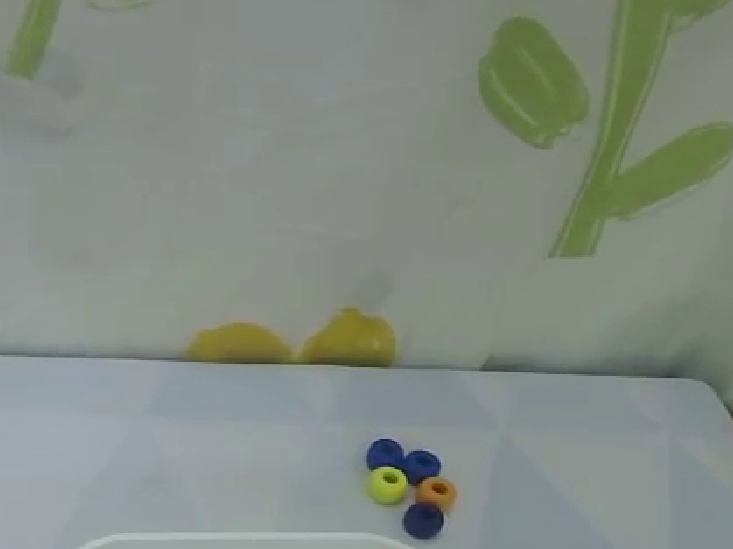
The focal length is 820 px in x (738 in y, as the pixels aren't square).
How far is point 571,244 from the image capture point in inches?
28.53

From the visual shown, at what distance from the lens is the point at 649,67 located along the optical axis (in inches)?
24.89

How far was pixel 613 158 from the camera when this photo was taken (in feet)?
2.224

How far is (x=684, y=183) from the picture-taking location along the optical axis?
2.331 feet

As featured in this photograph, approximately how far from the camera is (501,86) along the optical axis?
618mm

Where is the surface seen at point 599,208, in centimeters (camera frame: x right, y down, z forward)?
(17.5, -5.2, 70.8)

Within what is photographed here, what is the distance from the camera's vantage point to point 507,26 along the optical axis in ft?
1.942

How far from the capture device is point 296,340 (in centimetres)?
71.5

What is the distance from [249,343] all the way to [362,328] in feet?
0.326

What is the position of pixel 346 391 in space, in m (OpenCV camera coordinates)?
(-0.016, 0.108, 0.679)

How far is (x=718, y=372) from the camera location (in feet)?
2.635

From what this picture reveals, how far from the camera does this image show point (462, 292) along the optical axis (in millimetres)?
735

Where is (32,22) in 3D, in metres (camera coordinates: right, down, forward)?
(-0.207, -0.173, 0.514)
